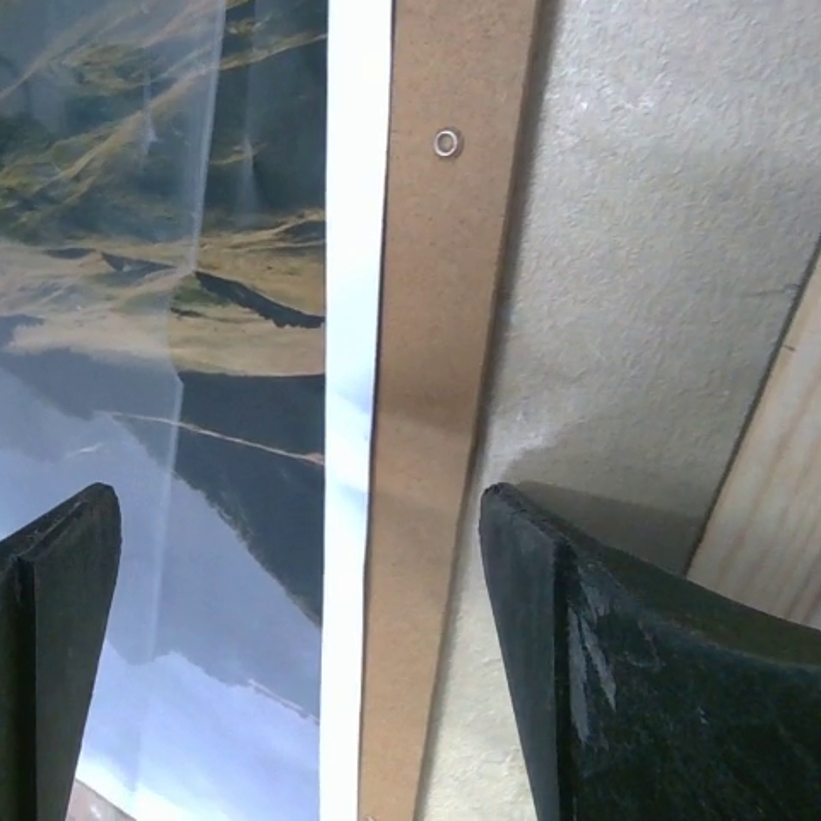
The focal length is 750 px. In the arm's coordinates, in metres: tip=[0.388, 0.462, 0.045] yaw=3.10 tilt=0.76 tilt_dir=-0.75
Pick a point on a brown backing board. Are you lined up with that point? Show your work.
Brown backing board: pixel (433, 342)
Going straight down, the gripper lands at: (364, 454)
Offset right in the picture ≈ 0.015 m
Offset up in the picture ≈ 0.029 m
Picture right, in the arm's axes = (cos(yaw), sin(yaw)) = (cos(3.10), sin(3.10)) = (-0.999, 0.042)
Picture up, in the arm's axes = (-sin(yaw), cos(yaw)) = (-0.042, -0.999)
Move = offset right * picture right + offset up * picture up = 0.015 * (-0.999, 0.042) + 0.029 * (-0.042, -0.999) = (-0.016, -0.028) m
New position = tip + move = (0.388, 0.462) + (-0.016, -0.028) = (0.372, 0.434) m
Length of the move = sqrt((-0.016)^2 + (-0.028)^2) = 0.032 m
Lined up (within 0.02 m)? 0.032 >= 0.02, so no
